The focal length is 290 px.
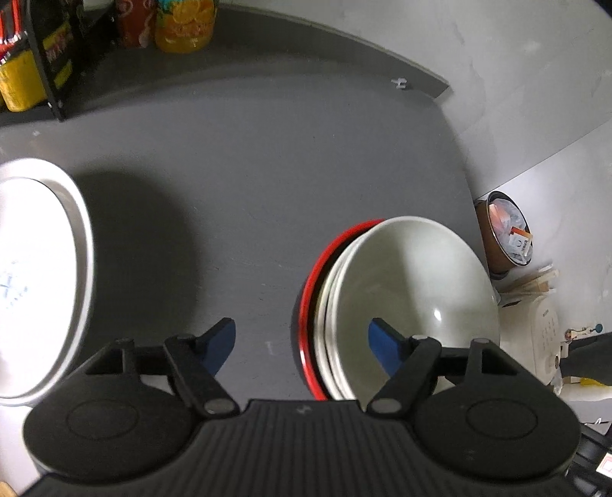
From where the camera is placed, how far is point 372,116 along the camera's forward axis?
0.370 m

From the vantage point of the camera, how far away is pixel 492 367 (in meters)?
0.078

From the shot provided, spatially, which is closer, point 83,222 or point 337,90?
point 83,222

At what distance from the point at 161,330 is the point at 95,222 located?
11.4 centimetres

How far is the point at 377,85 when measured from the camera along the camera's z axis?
404 mm

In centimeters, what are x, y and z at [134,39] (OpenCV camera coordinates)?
(-22.6, -28.5, 25.0)

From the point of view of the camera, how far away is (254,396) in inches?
8.44

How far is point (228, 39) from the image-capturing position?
0.321 metres

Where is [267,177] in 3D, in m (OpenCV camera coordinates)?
(-0.036, -0.076, 0.277)

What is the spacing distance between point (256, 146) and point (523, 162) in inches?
34.15

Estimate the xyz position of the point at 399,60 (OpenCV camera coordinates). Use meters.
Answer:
(0.163, -0.329, 0.388)

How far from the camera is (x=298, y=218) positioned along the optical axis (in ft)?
0.906

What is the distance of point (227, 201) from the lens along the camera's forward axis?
0.835ft

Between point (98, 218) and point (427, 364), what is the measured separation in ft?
0.859

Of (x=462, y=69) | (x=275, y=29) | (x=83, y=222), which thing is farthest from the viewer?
(x=462, y=69)

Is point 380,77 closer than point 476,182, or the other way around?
point 380,77

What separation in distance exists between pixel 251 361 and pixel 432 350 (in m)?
0.169

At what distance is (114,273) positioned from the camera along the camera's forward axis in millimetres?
200

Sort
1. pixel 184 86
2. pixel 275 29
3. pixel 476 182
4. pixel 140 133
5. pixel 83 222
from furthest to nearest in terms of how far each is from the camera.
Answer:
pixel 476 182
pixel 275 29
pixel 184 86
pixel 140 133
pixel 83 222

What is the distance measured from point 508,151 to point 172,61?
84.3 centimetres

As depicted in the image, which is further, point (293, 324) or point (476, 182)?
point (476, 182)

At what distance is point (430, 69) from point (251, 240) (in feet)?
1.513

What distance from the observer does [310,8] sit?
30.6cm
